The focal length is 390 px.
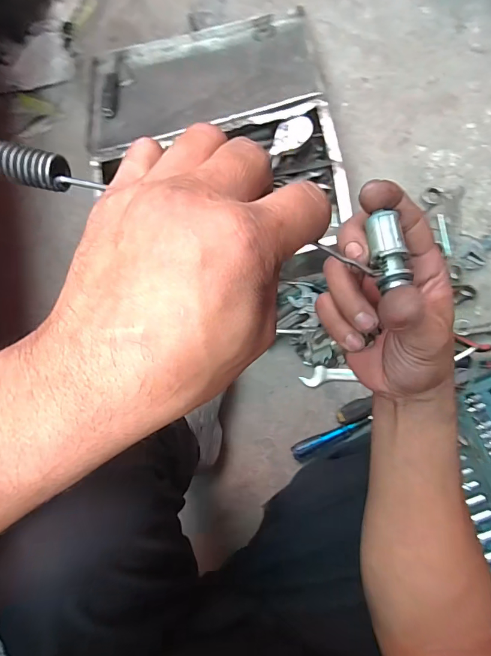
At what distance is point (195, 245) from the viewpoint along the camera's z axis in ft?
0.430

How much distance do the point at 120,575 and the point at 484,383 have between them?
1.939 ft

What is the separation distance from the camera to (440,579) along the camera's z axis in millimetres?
253

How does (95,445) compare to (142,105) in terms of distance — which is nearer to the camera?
(95,445)

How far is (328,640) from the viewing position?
298mm

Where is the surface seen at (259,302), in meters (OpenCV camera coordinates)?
(0.006, -0.008, 0.141)

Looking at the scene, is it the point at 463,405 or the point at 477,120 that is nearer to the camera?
the point at 463,405

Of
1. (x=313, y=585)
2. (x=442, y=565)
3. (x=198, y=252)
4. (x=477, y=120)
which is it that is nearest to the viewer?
(x=198, y=252)

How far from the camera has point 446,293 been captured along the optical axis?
0.239 metres

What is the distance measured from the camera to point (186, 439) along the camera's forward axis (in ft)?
1.184

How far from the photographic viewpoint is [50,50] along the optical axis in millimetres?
879

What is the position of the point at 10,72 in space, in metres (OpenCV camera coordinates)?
(-0.465, -0.501, 0.884)

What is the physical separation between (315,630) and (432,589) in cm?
11.4

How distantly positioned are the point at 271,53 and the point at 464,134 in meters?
0.379

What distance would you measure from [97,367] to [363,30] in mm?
888

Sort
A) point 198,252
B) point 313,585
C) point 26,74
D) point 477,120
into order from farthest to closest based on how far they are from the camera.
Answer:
1. point 26,74
2. point 477,120
3. point 313,585
4. point 198,252

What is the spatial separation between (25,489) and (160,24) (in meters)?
0.956

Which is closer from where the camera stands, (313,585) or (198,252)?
(198,252)

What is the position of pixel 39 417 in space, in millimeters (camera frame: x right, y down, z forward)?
(-70, 32, 137)

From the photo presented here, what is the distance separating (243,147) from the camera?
0.544 ft

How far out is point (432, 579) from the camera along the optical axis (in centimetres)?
25.5

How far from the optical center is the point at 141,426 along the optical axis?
14.3 centimetres

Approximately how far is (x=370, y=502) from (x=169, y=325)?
255 mm
